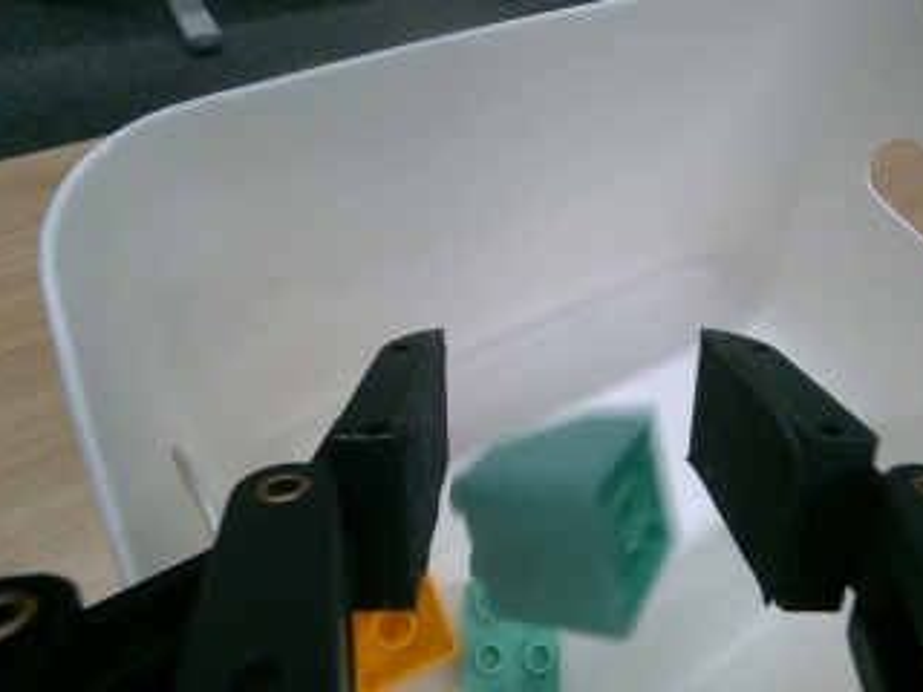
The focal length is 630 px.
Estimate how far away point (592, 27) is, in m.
0.17
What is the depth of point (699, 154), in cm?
24.7
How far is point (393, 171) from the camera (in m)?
0.17
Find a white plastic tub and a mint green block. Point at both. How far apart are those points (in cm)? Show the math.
White plastic tub: pixel (563, 183), depth ≈ 21.9 cm
Mint green block: pixel (511, 653), depth ≈ 19.9 cm
Difference in the image plane ≈ 15.6 cm
Depth difference = 21.9 − 19.9 = 2.0 cm
Total distance = √(difference in the image plane² + depth difference²) = √(15.6² + 2.0²) = 15.7 cm
